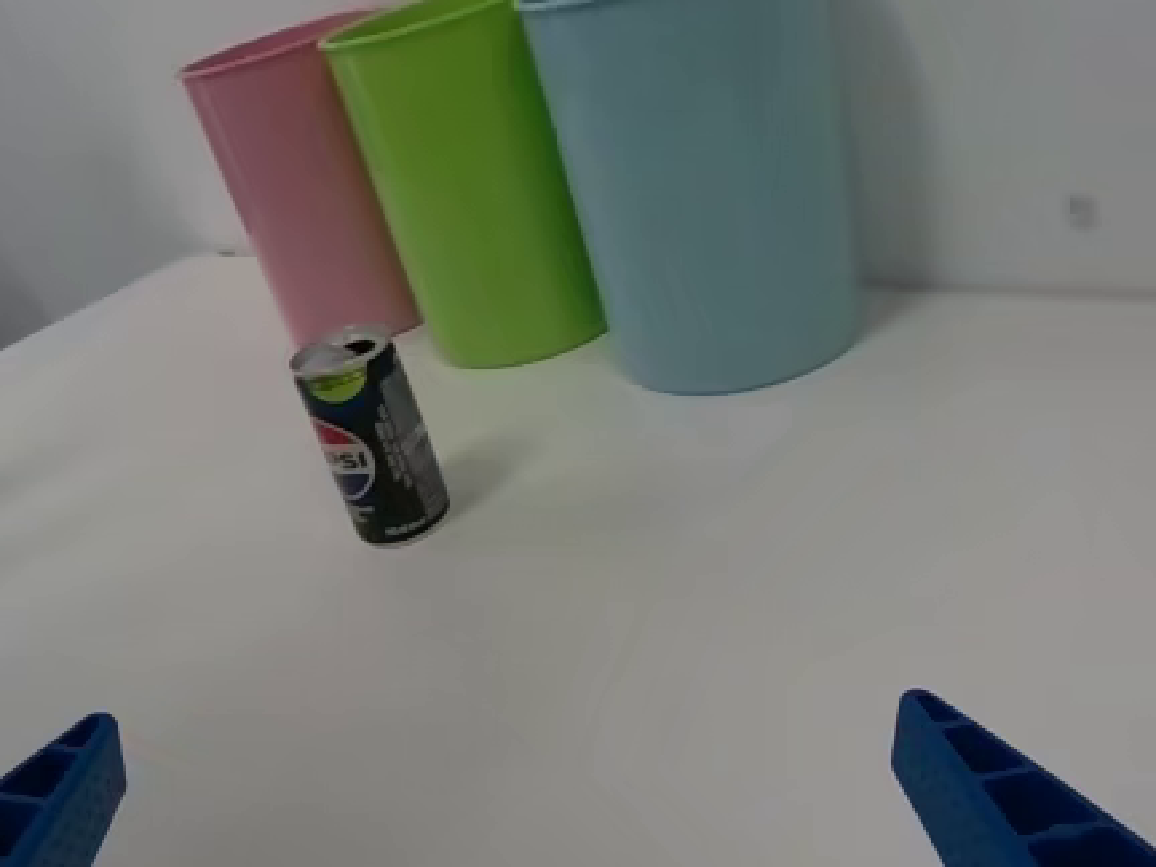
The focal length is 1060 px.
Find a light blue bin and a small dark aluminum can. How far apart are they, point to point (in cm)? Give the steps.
Light blue bin: at (699, 153), depth ≈ 52.3 cm
Small dark aluminum can: at (370, 442), depth ≈ 51.2 cm
Difference in the image plane ≈ 21.6 cm
Depth difference = 52.3 - 51.2 = 1.1 cm
Total distance = sqrt(difference in the image plane^2 + depth difference^2) = sqrt(21.6^2 + 1.1^2) = 21.6 cm
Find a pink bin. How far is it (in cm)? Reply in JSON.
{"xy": [303, 183], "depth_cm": 74.4}
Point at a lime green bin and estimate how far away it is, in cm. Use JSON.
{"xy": [469, 167], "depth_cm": 63.1}
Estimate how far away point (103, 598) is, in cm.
57.8
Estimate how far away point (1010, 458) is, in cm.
46.5
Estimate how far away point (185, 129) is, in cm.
108.1
